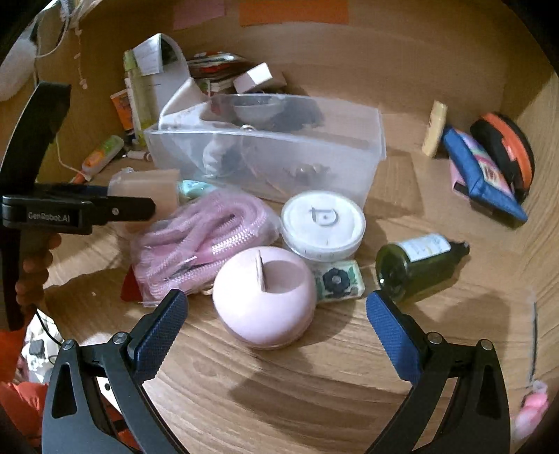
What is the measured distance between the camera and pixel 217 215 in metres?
0.163

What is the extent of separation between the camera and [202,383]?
0.104 metres

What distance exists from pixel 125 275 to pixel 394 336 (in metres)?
0.207

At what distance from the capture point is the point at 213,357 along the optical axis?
0.384 feet

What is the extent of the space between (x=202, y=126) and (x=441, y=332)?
0.906 ft

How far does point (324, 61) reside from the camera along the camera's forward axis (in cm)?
29.1

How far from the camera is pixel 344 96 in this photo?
0.328m

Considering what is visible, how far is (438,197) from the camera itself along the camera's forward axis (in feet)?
0.720

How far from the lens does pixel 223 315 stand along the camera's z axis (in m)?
0.107

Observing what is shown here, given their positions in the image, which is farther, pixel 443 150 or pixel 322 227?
pixel 443 150

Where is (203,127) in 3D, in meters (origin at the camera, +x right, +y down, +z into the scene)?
(-0.072, -0.105, 0.188)

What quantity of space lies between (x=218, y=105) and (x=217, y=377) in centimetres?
36.9

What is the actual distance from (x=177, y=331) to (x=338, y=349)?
9.6 cm

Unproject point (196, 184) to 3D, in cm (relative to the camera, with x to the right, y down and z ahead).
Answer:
(-8.9, -5.4, 22.4)

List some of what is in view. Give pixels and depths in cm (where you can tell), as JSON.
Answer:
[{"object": "clear plastic bin", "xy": [367, 164]}, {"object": "table", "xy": [314, 391], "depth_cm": 10.1}, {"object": "round pink case", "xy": [266, 300], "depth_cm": 10.4}]

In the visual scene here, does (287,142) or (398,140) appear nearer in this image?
(287,142)

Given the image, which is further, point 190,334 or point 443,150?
point 443,150

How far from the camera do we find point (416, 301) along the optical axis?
0.439ft
